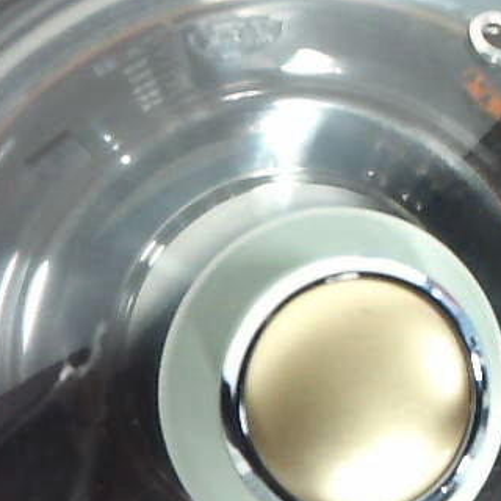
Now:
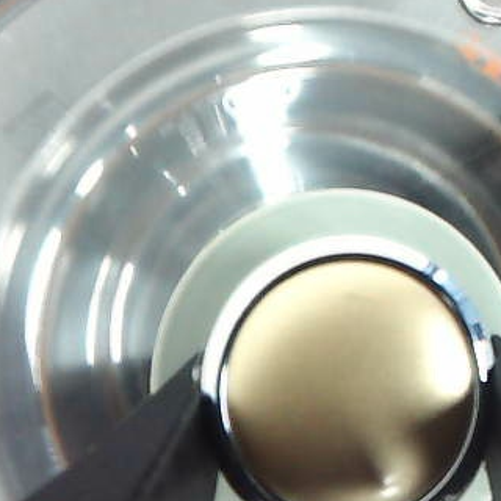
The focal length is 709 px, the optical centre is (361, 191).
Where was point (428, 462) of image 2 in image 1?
moved
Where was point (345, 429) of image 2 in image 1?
moved
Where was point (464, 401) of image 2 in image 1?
moved
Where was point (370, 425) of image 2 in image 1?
moved
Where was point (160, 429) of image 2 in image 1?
on the gripper
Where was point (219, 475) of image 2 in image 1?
on the gripper
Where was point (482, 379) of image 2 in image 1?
moved
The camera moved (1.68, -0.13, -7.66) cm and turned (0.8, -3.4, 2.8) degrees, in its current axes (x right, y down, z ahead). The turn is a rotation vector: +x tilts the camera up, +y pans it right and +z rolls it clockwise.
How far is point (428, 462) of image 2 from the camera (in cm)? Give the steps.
Match in image 1: it moved, so can't triangulate
Depth ~ 10.5 cm
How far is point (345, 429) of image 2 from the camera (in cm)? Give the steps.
Match in image 1: it moved, so can't triangulate
Depth ~ 10.5 cm
